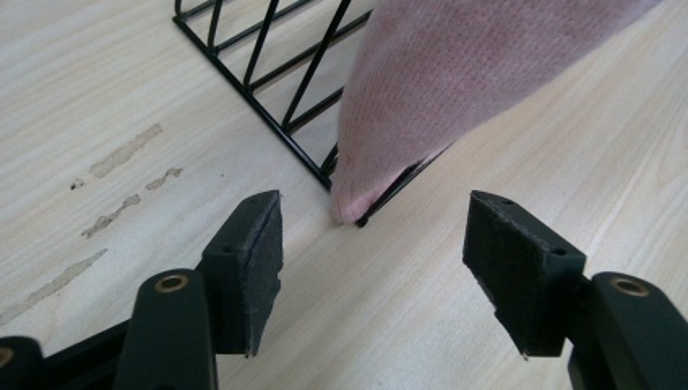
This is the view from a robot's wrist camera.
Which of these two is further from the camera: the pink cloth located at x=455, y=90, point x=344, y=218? point x=344, y=218
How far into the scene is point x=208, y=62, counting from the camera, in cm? 20.1
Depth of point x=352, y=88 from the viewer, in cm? 11.1
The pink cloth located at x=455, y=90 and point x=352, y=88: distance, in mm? 34
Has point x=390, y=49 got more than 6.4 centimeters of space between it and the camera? yep
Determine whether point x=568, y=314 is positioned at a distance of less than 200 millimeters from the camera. yep
